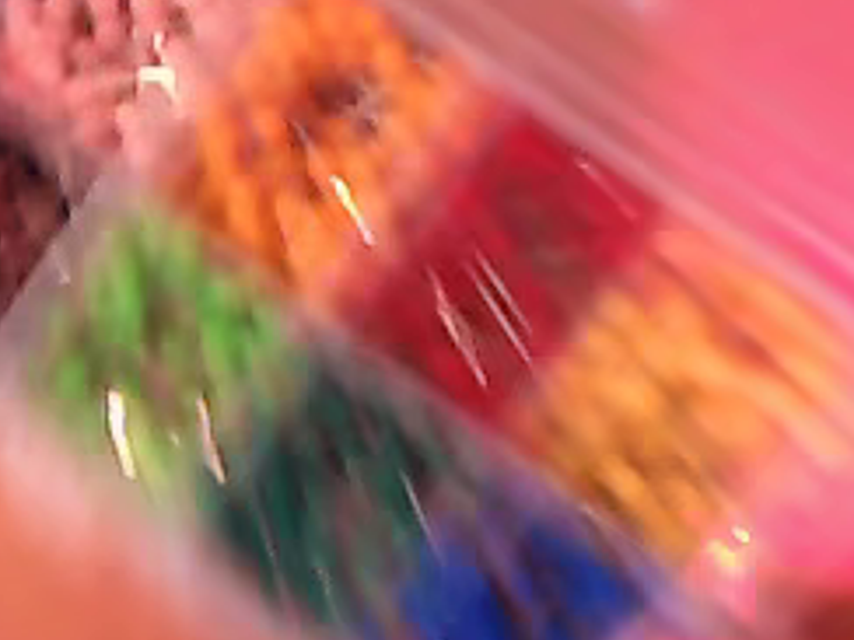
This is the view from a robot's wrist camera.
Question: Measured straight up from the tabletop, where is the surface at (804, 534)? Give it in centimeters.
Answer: 0.0 centimeters.

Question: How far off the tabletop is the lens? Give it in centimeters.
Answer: 17.8 centimeters.

